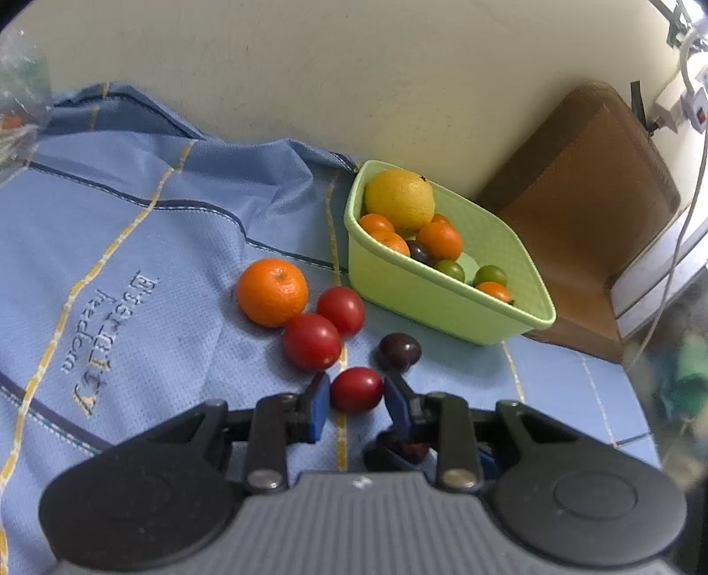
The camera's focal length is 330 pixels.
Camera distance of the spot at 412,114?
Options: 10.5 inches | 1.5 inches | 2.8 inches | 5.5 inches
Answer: 10.5 inches
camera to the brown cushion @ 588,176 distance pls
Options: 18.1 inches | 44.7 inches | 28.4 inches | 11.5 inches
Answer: 11.5 inches
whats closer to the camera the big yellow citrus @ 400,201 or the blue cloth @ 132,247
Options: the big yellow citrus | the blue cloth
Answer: the blue cloth
